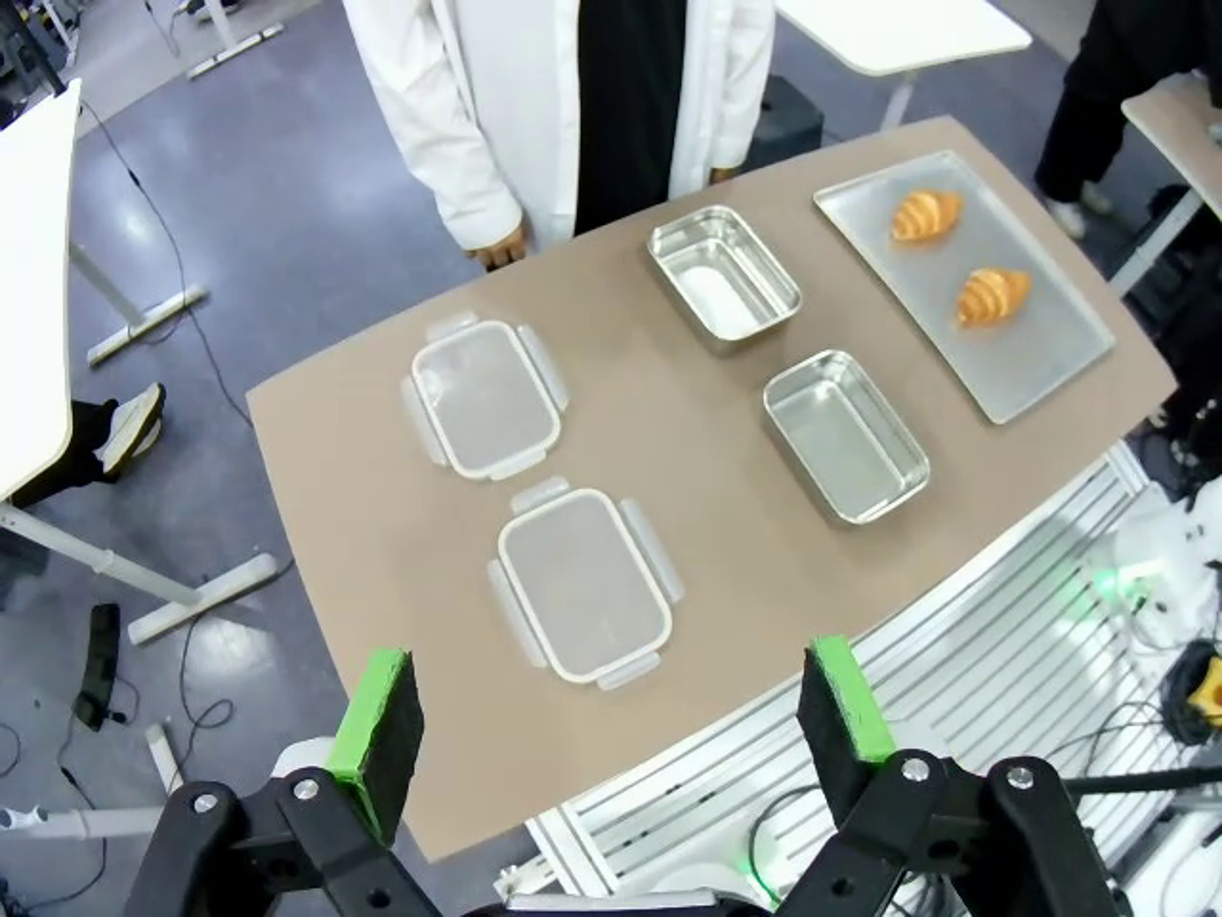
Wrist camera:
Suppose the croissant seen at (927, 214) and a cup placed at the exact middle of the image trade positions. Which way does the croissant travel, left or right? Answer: Left
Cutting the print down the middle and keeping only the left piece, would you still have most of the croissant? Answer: No
